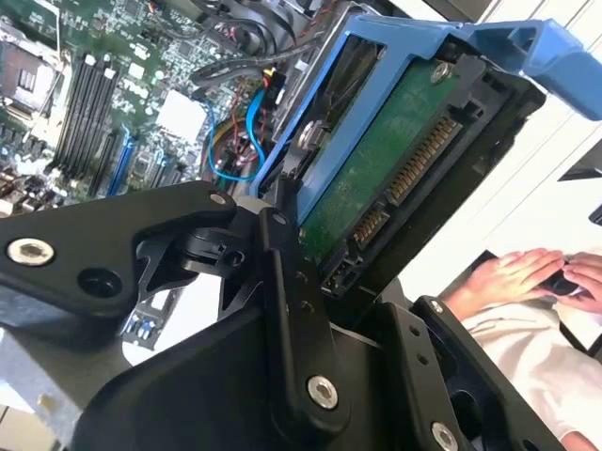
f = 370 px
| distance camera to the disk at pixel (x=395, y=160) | 4.0in. |
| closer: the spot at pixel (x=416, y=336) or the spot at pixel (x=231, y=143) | The spot at pixel (x=416, y=336). |
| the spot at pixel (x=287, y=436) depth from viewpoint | 2.4in. |
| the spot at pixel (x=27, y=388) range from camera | 2.4in. |
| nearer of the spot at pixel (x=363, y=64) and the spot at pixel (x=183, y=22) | The spot at pixel (x=363, y=64). |
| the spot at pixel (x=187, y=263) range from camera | 4.1in. |
